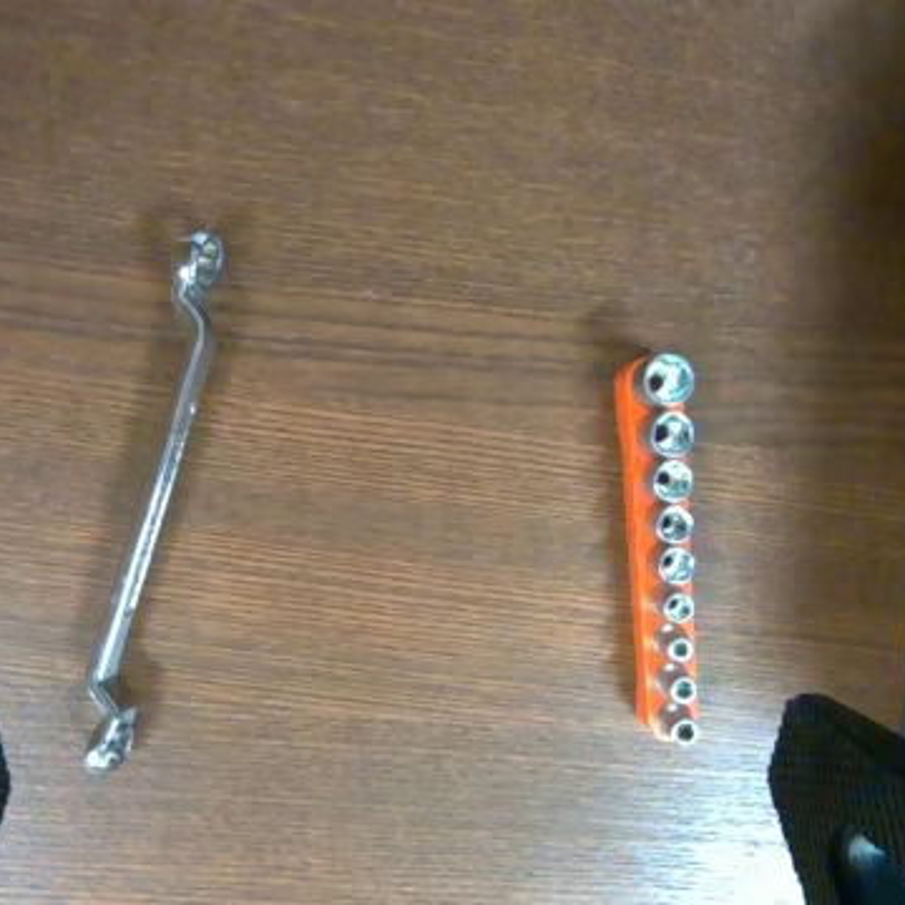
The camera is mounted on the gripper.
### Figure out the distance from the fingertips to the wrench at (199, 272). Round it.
7 inches

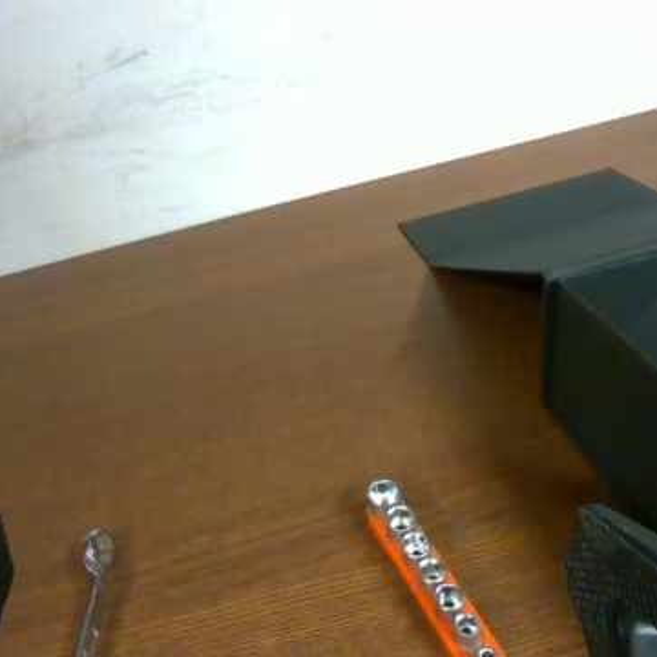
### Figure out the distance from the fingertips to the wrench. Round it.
9 inches

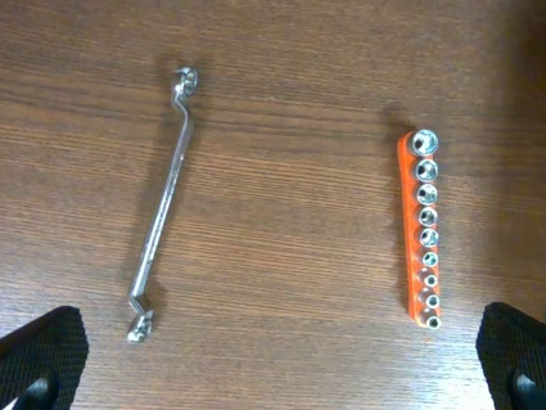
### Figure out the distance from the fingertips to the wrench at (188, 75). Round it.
7 inches

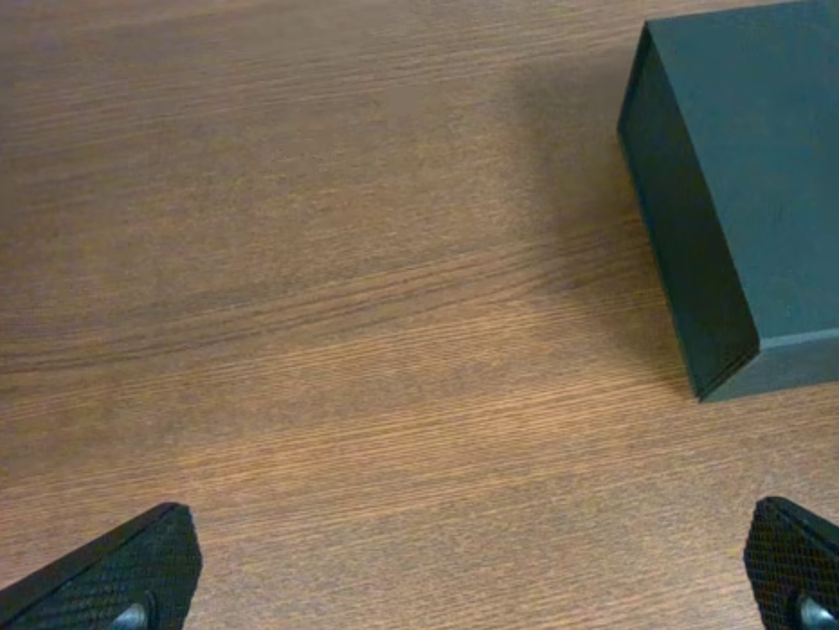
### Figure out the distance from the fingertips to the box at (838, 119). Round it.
11 inches

